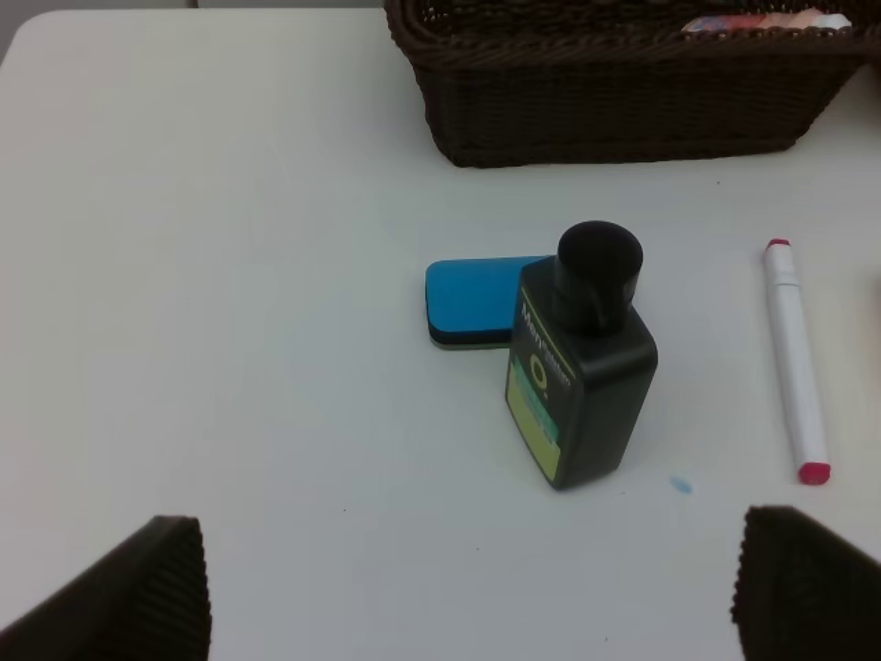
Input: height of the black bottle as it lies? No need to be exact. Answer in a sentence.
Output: The black bottle stands 137 millimeters high.
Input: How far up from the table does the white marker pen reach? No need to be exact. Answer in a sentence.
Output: The white marker pen rises 16 millimeters from the table.
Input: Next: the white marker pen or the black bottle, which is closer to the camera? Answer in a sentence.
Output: Between the white marker pen and the black bottle, the one more in the foreground is the black bottle.
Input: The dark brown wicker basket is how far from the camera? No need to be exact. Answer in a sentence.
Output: The depth of the dark brown wicker basket is 455 millimeters.
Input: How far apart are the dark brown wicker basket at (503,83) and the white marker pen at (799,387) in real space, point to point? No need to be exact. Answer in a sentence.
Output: The white marker pen at (799,387) lies at a distance from the dark brown wicker basket at (503,83) of about 221 millimeters.
